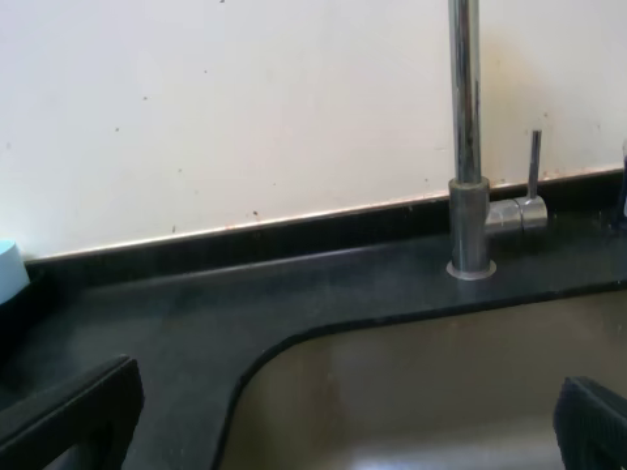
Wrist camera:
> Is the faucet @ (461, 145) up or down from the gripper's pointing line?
down
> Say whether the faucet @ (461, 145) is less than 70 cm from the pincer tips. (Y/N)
Y
